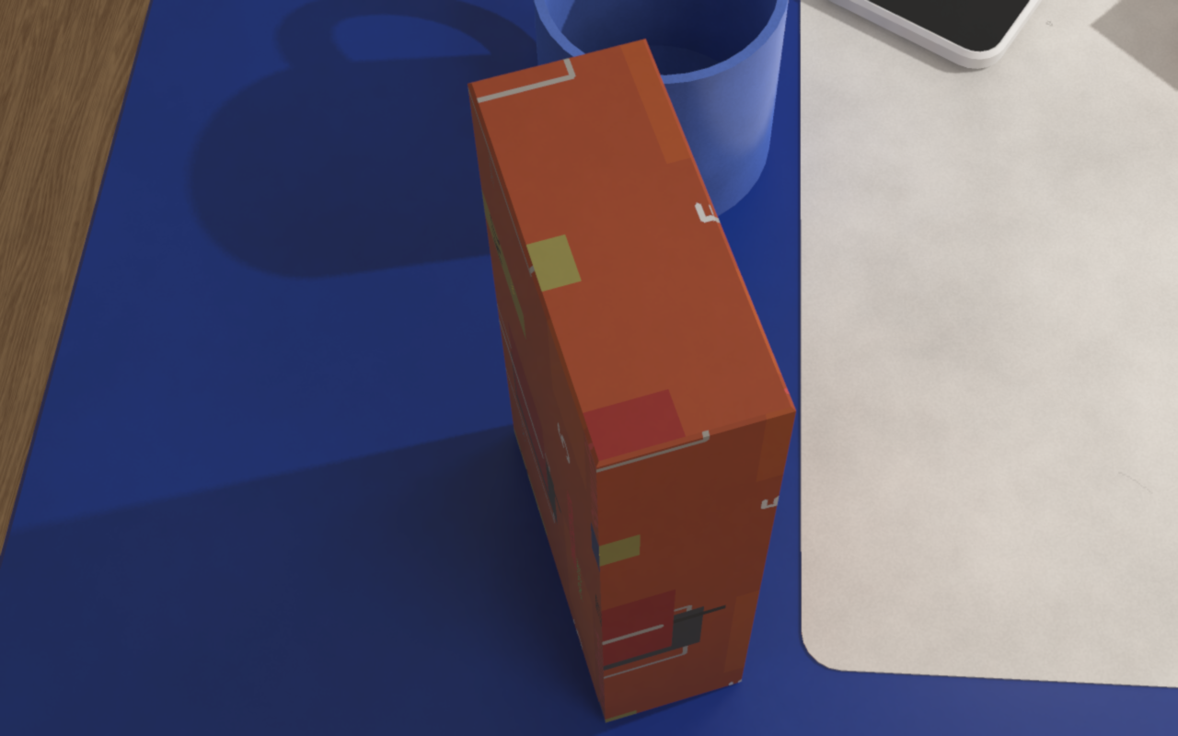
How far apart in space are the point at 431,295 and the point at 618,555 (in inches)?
7.57

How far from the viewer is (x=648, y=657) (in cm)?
42.0

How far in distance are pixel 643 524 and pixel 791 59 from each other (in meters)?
0.270

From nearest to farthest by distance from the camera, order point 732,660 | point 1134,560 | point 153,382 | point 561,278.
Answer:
point 561,278 → point 732,660 → point 1134,560 → point 153,382

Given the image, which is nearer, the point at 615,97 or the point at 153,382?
the point at 615,97

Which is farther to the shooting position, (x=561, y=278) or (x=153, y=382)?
(x=153, y=382)

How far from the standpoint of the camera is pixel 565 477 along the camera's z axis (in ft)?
1.238

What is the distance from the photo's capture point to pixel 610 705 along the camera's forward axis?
17.59 inches

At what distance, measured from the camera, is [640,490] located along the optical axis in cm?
32.7

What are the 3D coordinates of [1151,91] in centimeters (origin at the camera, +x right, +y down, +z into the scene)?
(18.8, -9.2, 55.7)

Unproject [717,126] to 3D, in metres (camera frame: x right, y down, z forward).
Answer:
(0.038, -0.071, 0.493)

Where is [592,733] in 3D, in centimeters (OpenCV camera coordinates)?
(0.1, 10.1, 45.9)

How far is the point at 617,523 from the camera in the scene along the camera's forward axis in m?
0.338

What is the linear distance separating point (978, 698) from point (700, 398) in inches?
7.48

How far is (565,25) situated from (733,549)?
0.733 feet

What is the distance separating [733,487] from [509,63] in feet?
0.882

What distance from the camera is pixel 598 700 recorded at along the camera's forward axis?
462 mm

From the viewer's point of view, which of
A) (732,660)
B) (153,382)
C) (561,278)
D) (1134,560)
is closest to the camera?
(561,278)

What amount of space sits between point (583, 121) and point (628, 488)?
0.259 feet

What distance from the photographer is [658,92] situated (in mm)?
350

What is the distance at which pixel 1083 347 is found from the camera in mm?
512

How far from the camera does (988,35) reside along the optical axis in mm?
559

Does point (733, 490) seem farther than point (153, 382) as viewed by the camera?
No
